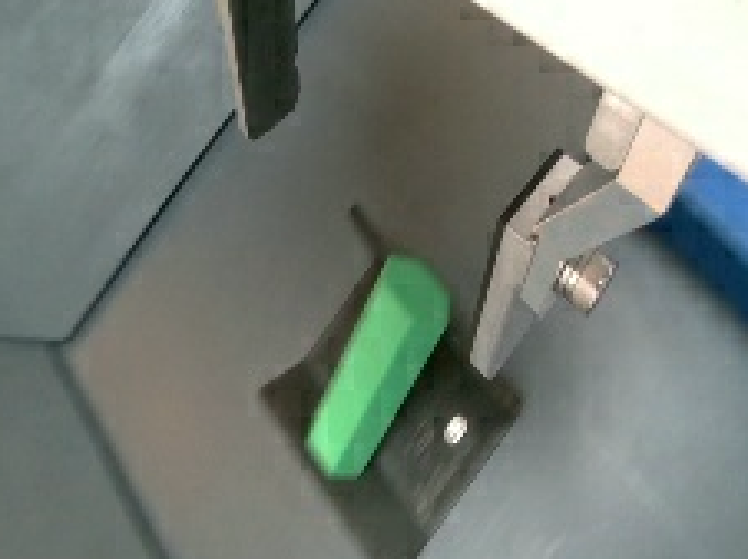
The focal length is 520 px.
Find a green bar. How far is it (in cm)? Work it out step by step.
Location: (405, 315)
Endpoints: (342, 354), (411, 386)
Size in the image = √((411 − 342)² + (386 − 354)²) = 76 px
Actual size ≈ 3.9 cm
Distance = focal length × actual size / size in the image = 520 × 3.9 / 76 = 26.7 cm
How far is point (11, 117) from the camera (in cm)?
36.6
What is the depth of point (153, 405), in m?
0.388
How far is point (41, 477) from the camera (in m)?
0.365
